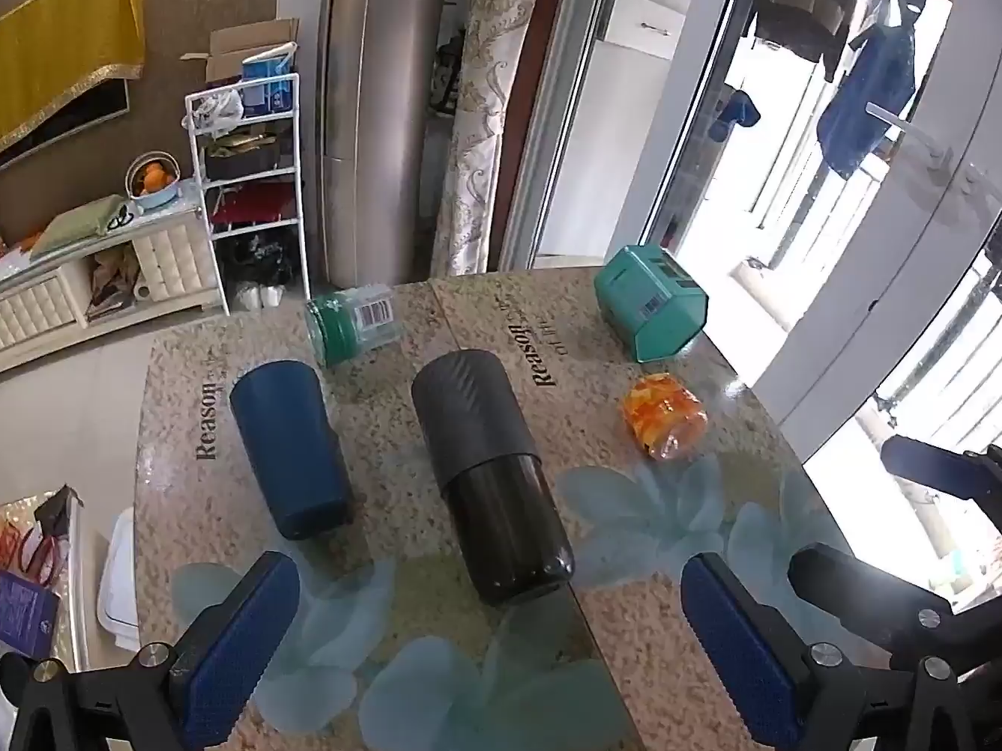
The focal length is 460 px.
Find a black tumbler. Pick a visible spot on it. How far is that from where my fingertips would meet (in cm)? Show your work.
Where the fingertips would meet: at (496, 545), depth ≈ 13.1 cm
Black tumbler: at (480, 442), depth ≈ 30.2 cm
Forward = object depth − fingertip depth = 30.2 − 13.1 = 17.1 cm
Right of the fingertips ≈ -1.1 cm
Down from the fingertips ≈ -2.3 cm
Distance = √(forward² + right² + down²) = √(17.1² + (-1.1)² + (-2.3)²) = 17.3 cm
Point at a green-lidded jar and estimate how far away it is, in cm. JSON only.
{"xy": [351, 320], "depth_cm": 37.7}
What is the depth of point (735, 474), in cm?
41.9
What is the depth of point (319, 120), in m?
1.096
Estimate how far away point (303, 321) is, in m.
0.445
